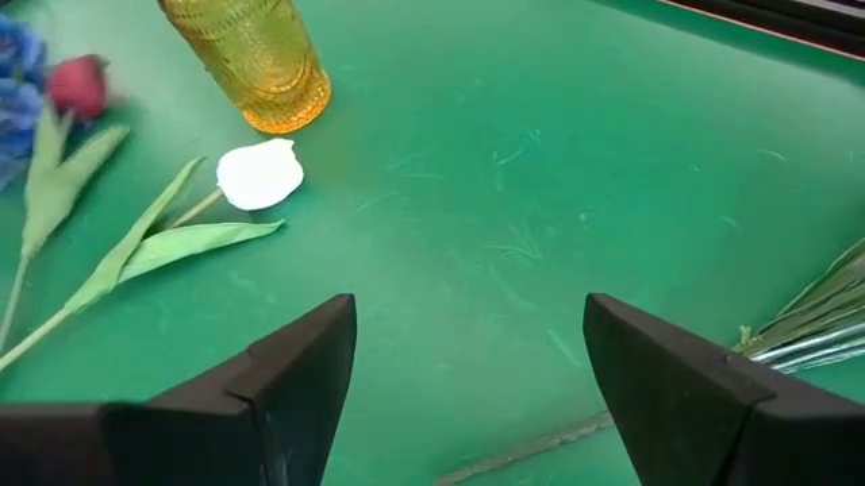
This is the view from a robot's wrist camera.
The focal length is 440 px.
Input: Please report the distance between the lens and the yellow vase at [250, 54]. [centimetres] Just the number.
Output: 23.2
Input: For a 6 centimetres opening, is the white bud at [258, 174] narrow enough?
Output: Yes.
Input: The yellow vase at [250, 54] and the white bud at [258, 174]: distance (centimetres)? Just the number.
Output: 6.4
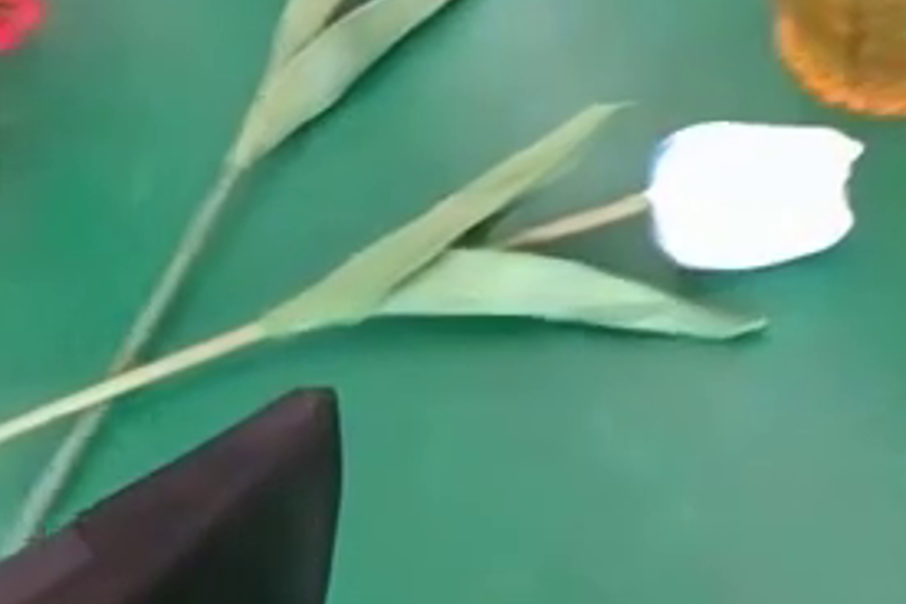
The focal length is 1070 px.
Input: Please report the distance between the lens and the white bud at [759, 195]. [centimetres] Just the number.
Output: 24.5
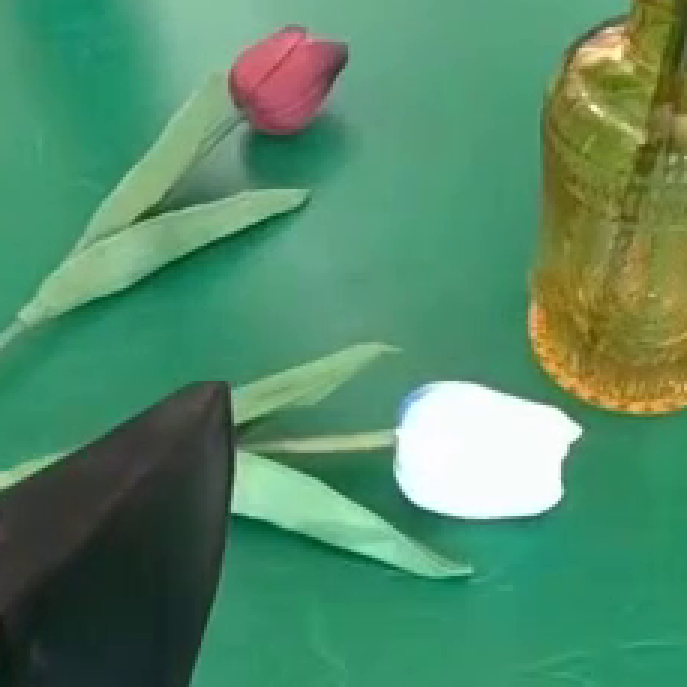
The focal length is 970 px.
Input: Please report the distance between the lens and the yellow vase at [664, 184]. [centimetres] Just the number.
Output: 22.7
